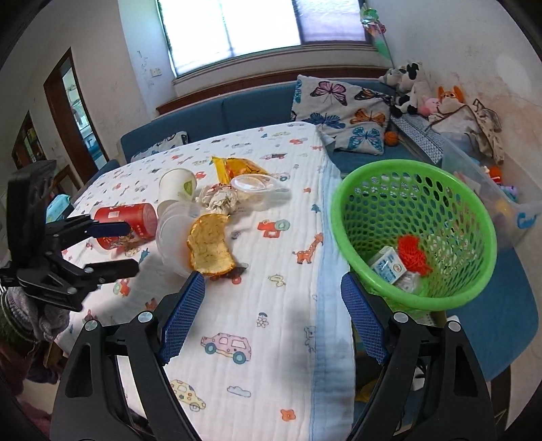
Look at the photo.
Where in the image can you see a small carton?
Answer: (390, 266)
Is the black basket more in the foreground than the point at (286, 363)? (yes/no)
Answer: Not in frame.
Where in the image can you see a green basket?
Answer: (352, 210)
